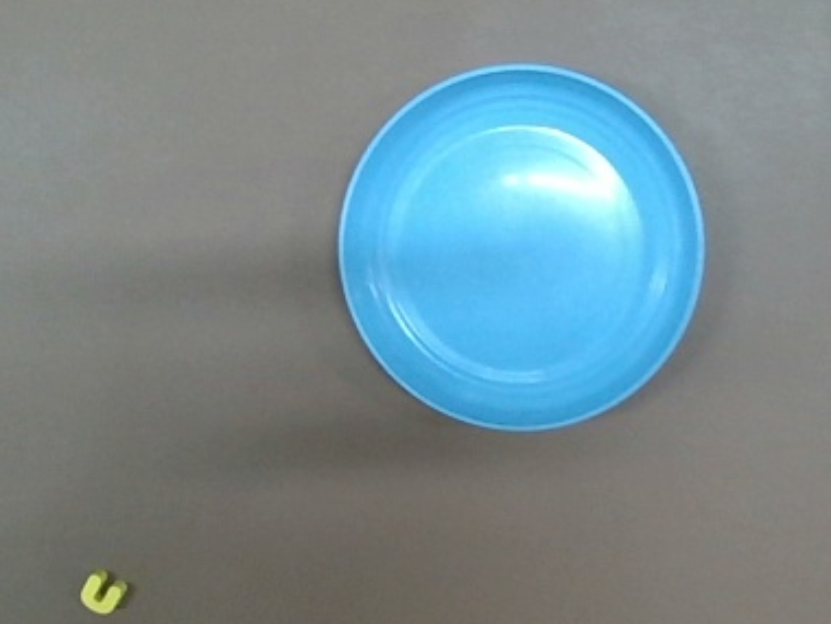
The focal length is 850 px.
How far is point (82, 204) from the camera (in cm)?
48.8
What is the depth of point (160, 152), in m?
0.478
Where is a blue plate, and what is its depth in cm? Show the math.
Position in the image: (521, 248)
Opposite edges: (337, 249), (705, 249)
Apparent size = 705 - 337 = 368 px
Physical size ≈ 19.7 cm
Distance = focal length × physical size / apparent size = 850 × 19.7 / 368 = 45.5 cm
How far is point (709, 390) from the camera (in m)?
0.490
